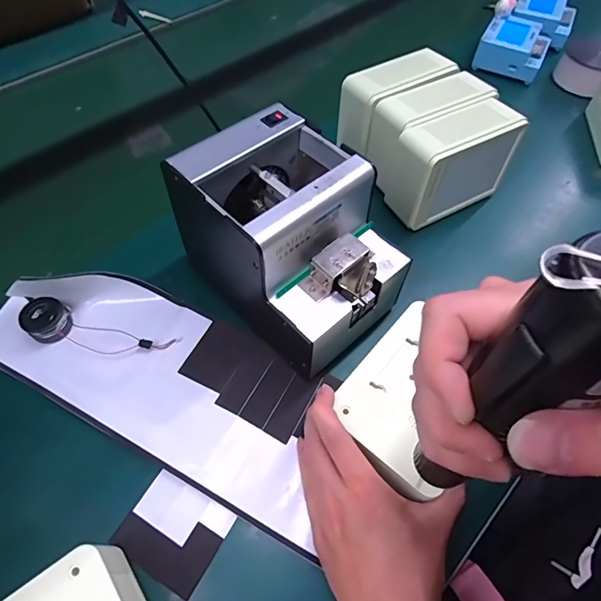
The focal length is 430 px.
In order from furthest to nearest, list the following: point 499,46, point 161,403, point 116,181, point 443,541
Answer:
point 499,46
point 116,181
point 161,403
point 443,541

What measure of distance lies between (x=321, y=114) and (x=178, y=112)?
232 mm

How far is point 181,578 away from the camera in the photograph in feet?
1.03

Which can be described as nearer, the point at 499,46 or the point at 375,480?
the point at 375,480

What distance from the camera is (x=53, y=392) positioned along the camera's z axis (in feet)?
1.25

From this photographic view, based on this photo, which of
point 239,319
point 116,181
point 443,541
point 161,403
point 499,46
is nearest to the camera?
point 443,541

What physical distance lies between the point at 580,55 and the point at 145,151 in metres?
0.65

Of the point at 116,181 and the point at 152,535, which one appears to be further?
the point at 116,181

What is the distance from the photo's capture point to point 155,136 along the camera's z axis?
0.61m

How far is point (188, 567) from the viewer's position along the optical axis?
318 millimetres

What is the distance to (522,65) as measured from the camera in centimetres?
65.5

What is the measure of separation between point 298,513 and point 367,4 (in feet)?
2.93

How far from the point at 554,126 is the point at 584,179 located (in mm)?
143

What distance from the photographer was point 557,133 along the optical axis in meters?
0.65

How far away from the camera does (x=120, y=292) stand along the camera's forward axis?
440 mm

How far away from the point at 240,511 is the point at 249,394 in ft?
0.31

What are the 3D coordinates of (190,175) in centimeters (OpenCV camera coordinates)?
(-8.6, -9.8, 33.5)

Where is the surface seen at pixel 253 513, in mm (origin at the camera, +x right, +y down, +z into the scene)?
(-36, 167, 336)

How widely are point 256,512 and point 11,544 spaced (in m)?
0.18

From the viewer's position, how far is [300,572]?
0.32 m

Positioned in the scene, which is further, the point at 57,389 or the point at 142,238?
the point at 142,238

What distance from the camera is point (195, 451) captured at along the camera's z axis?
355 mm

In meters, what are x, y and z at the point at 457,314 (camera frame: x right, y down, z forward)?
(0.061, 0.005, 0.168)
